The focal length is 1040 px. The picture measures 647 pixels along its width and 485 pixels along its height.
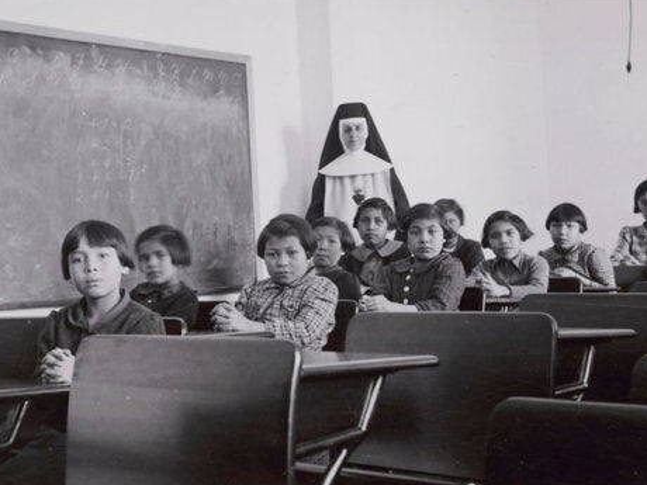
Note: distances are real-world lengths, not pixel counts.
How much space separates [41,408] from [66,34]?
2.65 metres

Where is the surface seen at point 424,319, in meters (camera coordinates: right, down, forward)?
(0.20, 0.15, 2.07)

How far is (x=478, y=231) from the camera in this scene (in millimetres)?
7410

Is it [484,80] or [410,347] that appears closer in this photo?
[410,347]

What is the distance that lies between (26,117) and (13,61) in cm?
26

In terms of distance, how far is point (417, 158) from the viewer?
6916 mm

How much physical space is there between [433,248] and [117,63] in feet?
6.18

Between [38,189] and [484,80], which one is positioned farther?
[484,80]

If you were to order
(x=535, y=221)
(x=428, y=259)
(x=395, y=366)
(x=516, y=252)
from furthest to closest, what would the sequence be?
(x=535, y=221)
(x=516, y=252)
(x=428, y=259)
(x=395, y=366)

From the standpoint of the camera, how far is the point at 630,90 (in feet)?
26.6

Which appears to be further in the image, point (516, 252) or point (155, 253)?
point (516, 252)

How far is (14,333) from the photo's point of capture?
2.76m

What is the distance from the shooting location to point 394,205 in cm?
609

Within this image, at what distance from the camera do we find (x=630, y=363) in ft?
8.32

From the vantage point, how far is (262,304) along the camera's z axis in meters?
3.60

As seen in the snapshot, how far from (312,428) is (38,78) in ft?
10.9

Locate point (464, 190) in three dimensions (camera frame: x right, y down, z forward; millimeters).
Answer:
(1001, -369, 7368)

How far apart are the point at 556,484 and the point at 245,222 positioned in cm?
476

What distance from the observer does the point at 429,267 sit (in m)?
4.43

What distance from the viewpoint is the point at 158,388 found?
145 centimetres

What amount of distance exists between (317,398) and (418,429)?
0.24 m

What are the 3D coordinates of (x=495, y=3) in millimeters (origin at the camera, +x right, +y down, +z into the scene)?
(1301, -1806, 7859)

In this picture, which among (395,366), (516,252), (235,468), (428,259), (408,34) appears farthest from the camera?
(408,34)
